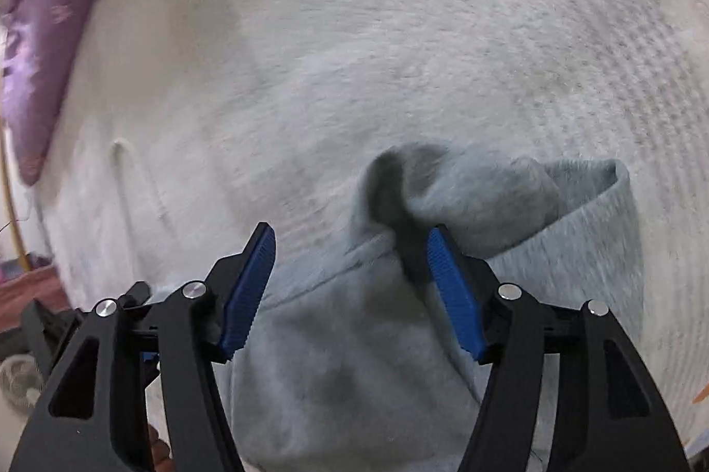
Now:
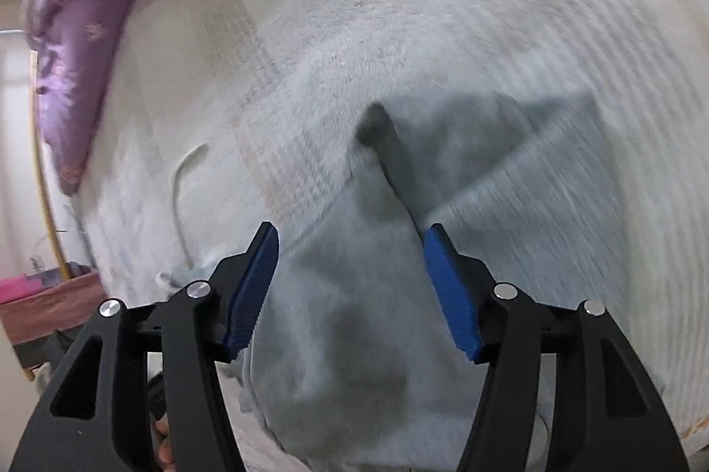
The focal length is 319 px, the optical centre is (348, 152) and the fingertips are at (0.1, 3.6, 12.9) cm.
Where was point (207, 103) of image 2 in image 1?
[177, 107]
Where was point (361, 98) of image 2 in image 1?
[368, 126]
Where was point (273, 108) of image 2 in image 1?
[255, 123]
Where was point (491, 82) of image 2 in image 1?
[525, 122]
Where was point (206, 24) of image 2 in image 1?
[182, 14]
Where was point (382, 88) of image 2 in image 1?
[396, 116]
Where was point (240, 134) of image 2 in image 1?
[213, 149]
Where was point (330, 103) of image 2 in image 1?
[328, 127]
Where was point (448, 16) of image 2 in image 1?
[484, 38]
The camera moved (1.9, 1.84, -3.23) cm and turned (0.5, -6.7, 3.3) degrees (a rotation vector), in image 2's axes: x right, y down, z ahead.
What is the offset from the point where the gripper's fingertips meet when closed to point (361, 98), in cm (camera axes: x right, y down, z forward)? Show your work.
In image 1: (368, 126)
Lens distortion: small
Without the rotation = (368, 126) rotated by (-0.5, 6.7, -3.3) degrees = (404, 126)
Parallax in x = 404 - 361 = 43 px
Pixels from centre = 404 - 348 = 56 px
Depth = (focal length * move right - pixels from centre * move ahead) / parallax = (319 * 1.9 - 56 * (-3.23)) / 43 = (606.1 - (-180.88)) / 43 = 786.98 / 43 = 18.3 cm
Right of the camera = (x - centre x) * depth / focal length = (361 - 348) * 18.3 / 319 = 0.7 cm
Down from the camera = (y - centre y) * depth / focal length = (98 - 152) * 18.3 / 319 = -3.1 cm
From the fingertips = (right, down, depth) - fingertips = (0.7, -3.1, 18.3) - (0.1, 3.6, 12.9) = (0.6, -6.7, 5.4) cm
Between the fingers? no
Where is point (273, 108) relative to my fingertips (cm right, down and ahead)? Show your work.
In image 1: (255, 123)
Lens distortion: small
Without the rotation = (255, 123) rotated by (-0.5, 6.7, -3.3) degrees = (293, 131)
Parallax in y = 131 - 108 = 23 px
Pixels from centre = 131 - 152 = -21 px
Depth = (focal length * move down - pixels from centre * move ahead) / parallax = (319 * 1.84 - (-21) * (-3.23)) / 23 = (586.96 - 67.83) / 23 = 519.13 / 23 = 22.6 cm
Right of the camera ~ -5.4 cm
Down from the camera ~ -3.3 cm
From the fingertips = (right, down, depth) - fingertips = (-5.4, -3.3, 22.6) - (0.1, 3.6, 12.9) = (-5.5, -6.9, 9.7) cm
Between the fingers? no
